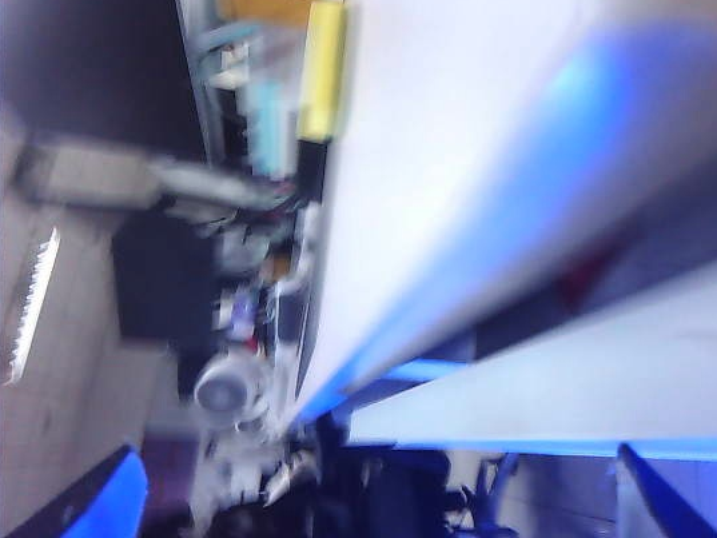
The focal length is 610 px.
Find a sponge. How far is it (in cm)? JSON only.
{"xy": [323, 67], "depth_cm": 50.7}
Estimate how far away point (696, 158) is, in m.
0.068
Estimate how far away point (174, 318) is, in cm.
194.3
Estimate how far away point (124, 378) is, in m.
5.537
